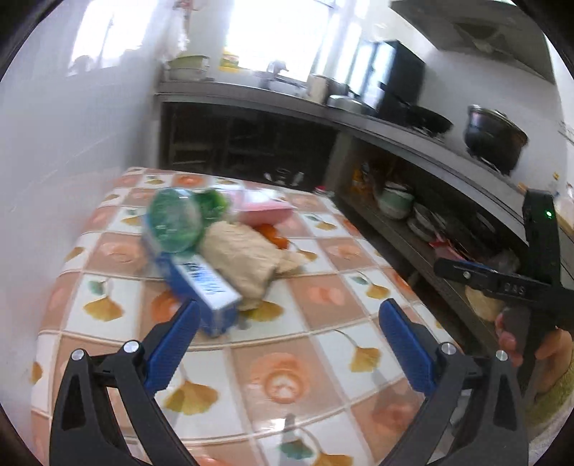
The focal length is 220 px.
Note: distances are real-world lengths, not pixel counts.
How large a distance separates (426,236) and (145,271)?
3.217 feet

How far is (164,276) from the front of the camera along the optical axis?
249 millimetres

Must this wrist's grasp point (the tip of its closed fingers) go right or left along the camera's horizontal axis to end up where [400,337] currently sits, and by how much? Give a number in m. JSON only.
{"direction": "right", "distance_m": 0.051}

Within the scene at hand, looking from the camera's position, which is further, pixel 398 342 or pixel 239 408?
pixel 239 408

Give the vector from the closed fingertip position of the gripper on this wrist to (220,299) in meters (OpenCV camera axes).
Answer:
(-0.064, 0.023, 0.070)

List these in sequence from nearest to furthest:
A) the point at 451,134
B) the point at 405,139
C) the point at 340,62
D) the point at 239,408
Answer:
the point at 239,408 < the point at 405,139 < the point at 451,134 < the point at 340,62

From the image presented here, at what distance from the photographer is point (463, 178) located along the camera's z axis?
49.2cm

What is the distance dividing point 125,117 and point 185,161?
991 mm

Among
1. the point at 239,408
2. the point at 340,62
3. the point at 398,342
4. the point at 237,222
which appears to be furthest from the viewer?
the point at 340,62

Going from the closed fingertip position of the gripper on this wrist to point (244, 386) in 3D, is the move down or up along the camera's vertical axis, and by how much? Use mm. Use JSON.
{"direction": "down", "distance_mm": 104}

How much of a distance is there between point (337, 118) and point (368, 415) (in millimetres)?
1215

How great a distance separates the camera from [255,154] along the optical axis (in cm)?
144.0

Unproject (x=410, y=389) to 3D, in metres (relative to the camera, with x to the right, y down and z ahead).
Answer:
(0.149, 0.180, 0.188)

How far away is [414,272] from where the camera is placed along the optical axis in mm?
780

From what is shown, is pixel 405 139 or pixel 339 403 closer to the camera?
pixel 339 403

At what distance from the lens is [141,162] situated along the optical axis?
822 mm

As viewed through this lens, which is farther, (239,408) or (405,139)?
(405,139)

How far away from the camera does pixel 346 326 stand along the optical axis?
265 mm

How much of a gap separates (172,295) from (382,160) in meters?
1.273

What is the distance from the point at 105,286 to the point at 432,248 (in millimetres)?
1053

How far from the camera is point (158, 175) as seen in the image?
0.518m

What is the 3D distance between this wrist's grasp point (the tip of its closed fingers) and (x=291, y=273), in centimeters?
20.2

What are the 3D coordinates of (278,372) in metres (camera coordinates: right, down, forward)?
(-0.008, 0.134, 0.194)

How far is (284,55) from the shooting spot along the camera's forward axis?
4.241ft

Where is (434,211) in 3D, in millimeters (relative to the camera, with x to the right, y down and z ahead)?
(834, -162, 1029)

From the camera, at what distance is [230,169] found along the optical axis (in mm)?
1459

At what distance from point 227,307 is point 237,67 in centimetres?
174.2
